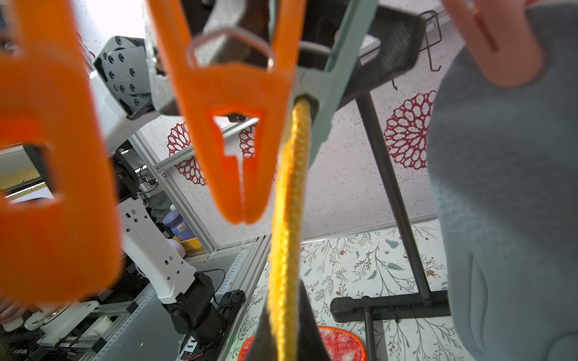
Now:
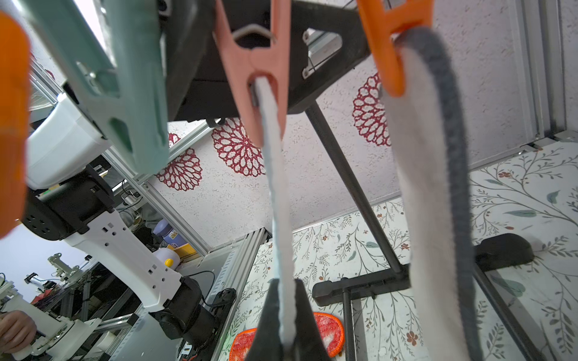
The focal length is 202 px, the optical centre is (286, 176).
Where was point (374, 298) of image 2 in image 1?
[397, 321]
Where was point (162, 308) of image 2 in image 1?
[174, 301]
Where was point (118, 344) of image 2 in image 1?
[115, 331]
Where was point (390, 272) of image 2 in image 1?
[418, 297]
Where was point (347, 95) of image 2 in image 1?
[382, 114]
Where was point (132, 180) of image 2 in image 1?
[152, 167]
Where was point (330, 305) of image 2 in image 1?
[348, 322]
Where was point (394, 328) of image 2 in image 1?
[421, 356]
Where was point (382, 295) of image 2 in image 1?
[406, 320]
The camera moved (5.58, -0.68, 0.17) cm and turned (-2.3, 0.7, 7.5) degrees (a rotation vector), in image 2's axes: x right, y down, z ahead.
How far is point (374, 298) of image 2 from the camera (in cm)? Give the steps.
In image 1: (397, 321)
Lens distortion: small, but non-square pixels can throw off triangulation
Depth ≈ 33.1 cm
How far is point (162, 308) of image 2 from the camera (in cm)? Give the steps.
In image 1: (174, 301)
Lens distortion: small, but non-square pixels can throw off triangulation
Depth ≈ 38.6 cm
